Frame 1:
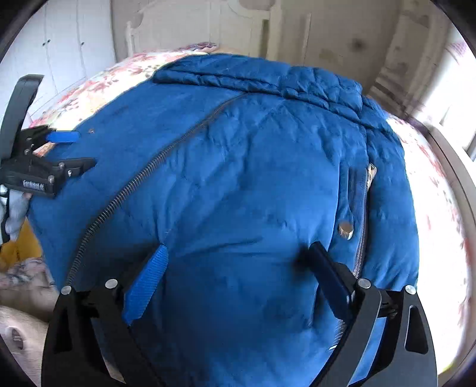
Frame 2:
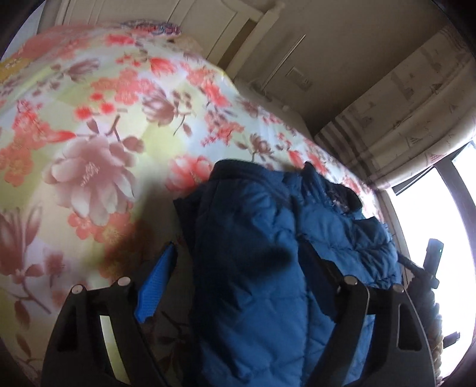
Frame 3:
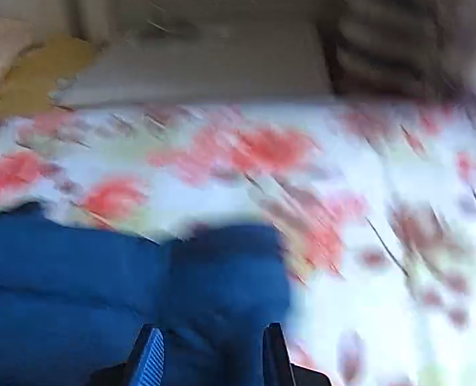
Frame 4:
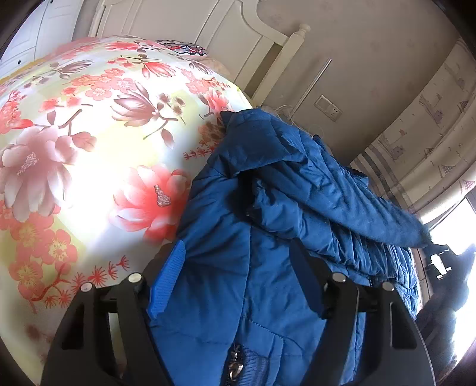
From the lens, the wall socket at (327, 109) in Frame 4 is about 0.924 m away.
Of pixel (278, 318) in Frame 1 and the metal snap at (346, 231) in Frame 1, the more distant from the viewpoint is the metal snap at (346, 231) in Frame 1.
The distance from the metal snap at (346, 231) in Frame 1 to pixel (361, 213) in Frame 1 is 0.028 m.
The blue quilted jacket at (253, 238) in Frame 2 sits 0.122 m from the camera.
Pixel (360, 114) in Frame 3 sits 0.389 m from the camera.
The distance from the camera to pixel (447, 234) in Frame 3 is 0.272 m.
